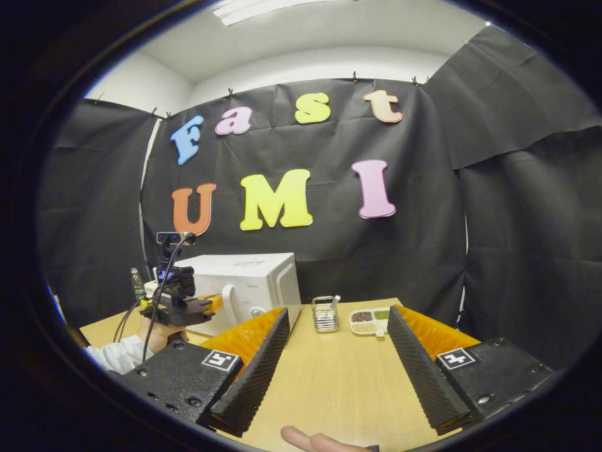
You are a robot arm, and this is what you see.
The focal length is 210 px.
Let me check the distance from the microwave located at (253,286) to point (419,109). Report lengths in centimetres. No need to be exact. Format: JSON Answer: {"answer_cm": 120}
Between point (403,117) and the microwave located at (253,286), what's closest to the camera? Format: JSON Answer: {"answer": "microwave located at (253,286)"}
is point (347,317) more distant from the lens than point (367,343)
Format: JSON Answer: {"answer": true}
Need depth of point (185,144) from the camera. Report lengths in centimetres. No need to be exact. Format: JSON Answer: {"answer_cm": 105}
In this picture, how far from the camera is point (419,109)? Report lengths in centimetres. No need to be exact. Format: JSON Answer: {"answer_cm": 78}
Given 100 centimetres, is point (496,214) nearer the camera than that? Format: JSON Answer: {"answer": true}
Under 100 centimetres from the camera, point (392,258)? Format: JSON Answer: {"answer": true}
